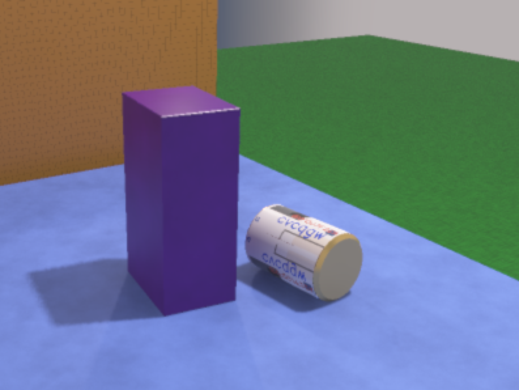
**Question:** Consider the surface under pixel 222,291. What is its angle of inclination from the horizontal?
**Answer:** About 90 degrees.

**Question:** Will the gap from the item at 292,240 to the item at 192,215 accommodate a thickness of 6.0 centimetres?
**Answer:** No.

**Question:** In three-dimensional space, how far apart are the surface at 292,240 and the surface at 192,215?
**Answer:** About 11.7 centimetres.

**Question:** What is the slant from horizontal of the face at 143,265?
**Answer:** About 90 degrees.

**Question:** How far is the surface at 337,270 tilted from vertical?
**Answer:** About 0 degrees.

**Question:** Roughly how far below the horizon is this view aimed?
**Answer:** About 20 degrees.

